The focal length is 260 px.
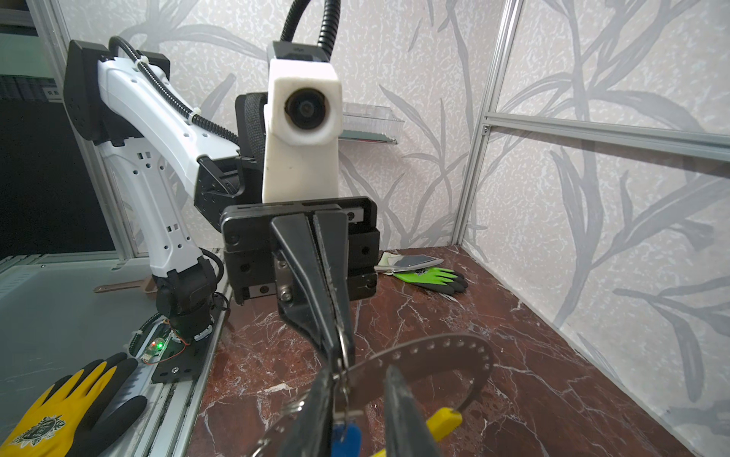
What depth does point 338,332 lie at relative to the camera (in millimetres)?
105

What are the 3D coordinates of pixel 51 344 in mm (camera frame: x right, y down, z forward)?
(-548, 192, 461)

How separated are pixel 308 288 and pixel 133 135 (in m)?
0.39

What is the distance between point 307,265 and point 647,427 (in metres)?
0.62

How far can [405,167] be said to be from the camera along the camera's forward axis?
2.643 feet

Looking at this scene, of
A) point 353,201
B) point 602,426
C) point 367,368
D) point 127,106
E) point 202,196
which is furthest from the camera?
point 602,426

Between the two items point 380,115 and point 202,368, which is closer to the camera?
point 202,368

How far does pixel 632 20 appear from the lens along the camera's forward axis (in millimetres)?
456

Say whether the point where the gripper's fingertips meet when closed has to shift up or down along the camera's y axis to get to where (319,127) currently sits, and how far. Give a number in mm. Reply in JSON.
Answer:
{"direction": "up", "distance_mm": 99}

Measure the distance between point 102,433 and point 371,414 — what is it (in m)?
0.36

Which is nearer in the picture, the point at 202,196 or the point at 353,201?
the point at 353,201

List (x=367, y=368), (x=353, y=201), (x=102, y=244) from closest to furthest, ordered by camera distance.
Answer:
(x=367, y=368)
(x=353, y=201)
(x=102, y=244)

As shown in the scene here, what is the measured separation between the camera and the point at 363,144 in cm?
75.0

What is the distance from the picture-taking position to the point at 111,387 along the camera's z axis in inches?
14.82

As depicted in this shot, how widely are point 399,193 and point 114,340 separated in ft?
2.47

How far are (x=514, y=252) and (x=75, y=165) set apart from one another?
1.14 m

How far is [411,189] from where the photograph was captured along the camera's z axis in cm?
84.1

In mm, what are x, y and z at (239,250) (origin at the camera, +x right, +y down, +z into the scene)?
(-68, 11, 150)

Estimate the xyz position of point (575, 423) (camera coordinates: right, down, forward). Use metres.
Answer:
(0.343, 0.281, 0.400)

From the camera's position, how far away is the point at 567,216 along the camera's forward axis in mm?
575

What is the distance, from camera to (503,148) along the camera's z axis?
0.73 meters

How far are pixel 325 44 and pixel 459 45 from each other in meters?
0.74

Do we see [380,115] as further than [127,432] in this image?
Yes

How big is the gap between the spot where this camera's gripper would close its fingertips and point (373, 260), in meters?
0.10

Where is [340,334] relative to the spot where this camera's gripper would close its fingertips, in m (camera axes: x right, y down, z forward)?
(-0.005, -0.011, 0.010)

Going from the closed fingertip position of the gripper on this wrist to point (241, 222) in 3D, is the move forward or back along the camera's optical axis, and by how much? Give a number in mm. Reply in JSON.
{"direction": "forward", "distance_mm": 50}

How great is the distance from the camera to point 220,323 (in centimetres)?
52.8
